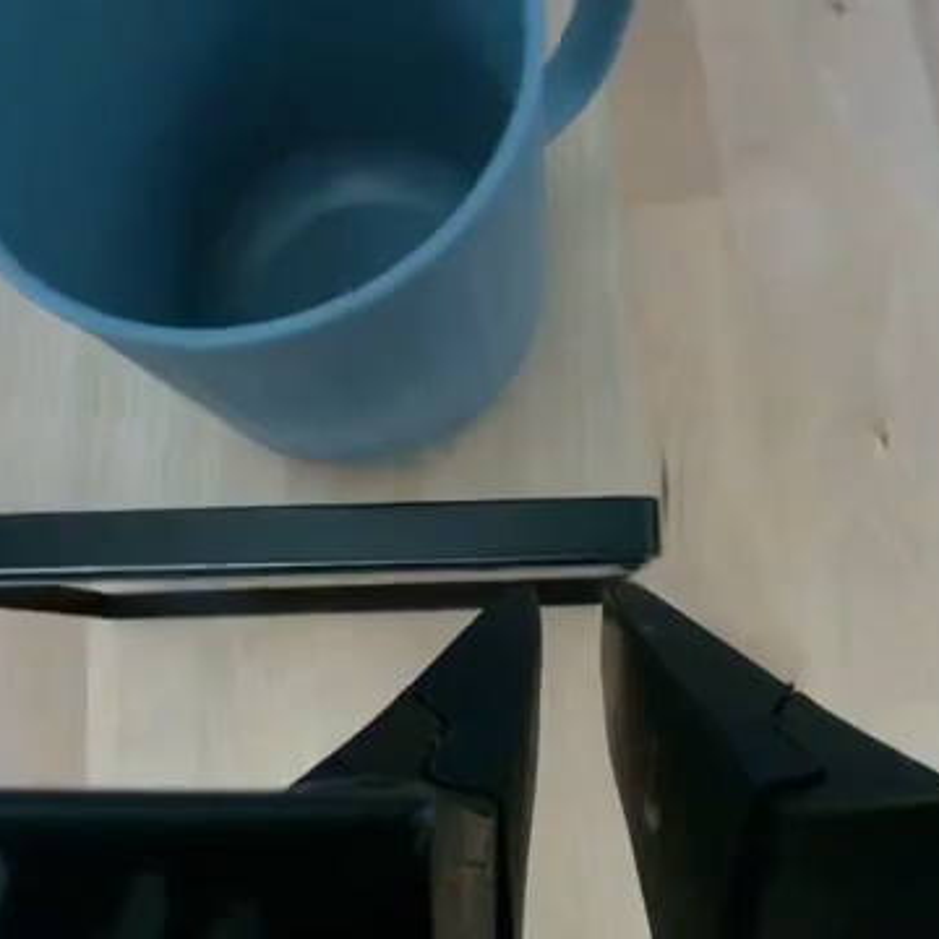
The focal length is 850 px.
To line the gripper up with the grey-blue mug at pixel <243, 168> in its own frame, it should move 0.07 m left and 0.06 m up.
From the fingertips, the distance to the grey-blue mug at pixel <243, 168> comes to 0.14 m.
